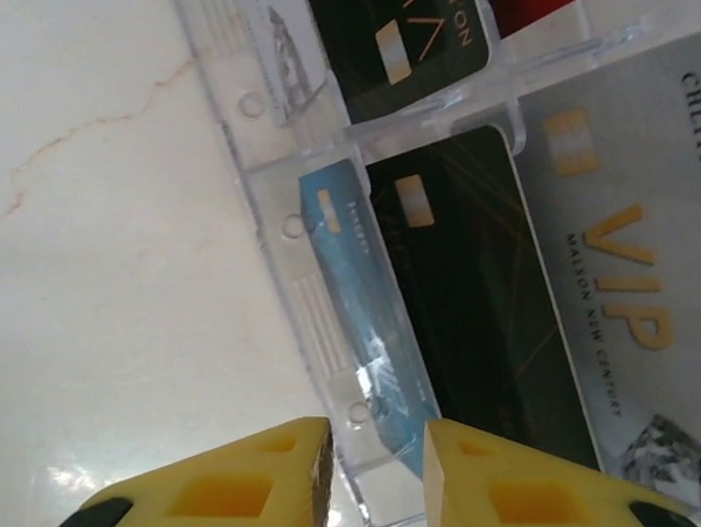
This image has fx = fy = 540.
what depth is the spot at pixel x=192, y=376 at
[mm]
Answer:
164 mm
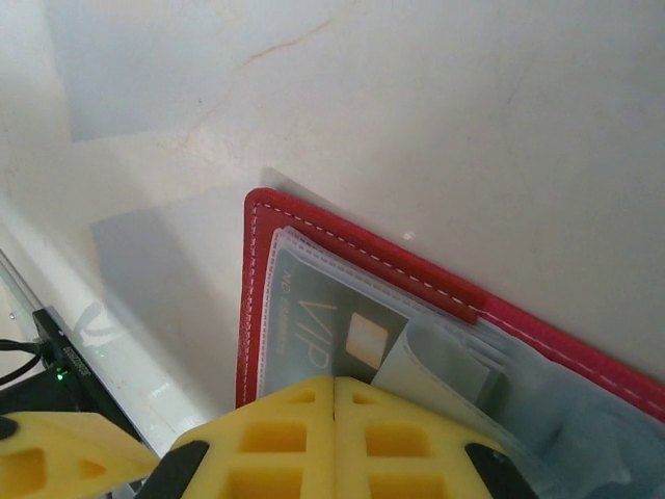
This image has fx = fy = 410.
what depth is the spot at pixel x=289, y=58 at
[mm]
Answer:
82 mm
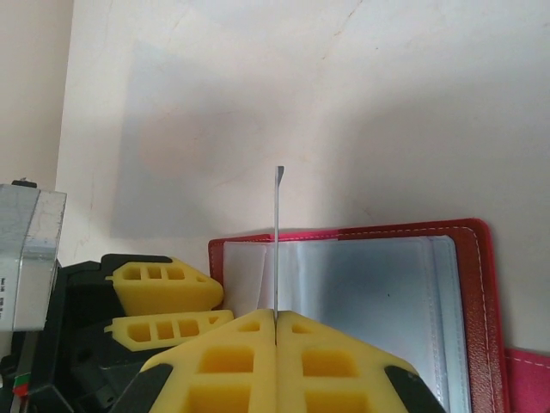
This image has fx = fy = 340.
what depth is the spot at pixel x=541, y=123 at
[mm]
Answer:
103 mm
